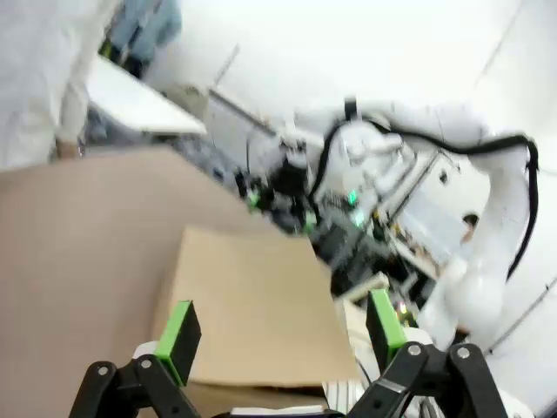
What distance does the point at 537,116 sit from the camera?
329.4 centimetres

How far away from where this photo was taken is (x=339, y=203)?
254.7cm

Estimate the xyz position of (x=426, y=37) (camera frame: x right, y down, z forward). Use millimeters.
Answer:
(1915, -2298, 3362)

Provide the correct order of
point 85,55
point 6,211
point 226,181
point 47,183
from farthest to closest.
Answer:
point 226,181 > point 85,55 > point 47,183 > point 6,211

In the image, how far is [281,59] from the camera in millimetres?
3768

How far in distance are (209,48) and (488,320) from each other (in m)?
4.393

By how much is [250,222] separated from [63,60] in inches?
22.14

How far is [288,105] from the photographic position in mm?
3924

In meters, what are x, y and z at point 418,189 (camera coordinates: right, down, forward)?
(1.279, -0.226, 2.710)

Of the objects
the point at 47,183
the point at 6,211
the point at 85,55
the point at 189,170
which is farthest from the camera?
the point at 189,170

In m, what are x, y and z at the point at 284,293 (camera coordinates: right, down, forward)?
(0.006, 0.096, 0.371)

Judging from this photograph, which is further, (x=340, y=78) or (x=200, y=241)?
(x=340, y=78)

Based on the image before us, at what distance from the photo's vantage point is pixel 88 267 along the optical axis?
356mm

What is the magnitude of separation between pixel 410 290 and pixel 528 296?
1307mm

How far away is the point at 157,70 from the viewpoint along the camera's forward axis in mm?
4051

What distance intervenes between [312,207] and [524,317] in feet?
9.598

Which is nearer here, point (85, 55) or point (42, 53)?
point (42, 53)

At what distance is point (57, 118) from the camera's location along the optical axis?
460 millimetres

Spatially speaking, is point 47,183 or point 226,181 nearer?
point 47,183

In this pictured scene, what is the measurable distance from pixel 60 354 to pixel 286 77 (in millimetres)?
4072

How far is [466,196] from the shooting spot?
2.696m

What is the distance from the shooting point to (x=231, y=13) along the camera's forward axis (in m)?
3.682

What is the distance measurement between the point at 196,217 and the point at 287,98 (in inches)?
141.48
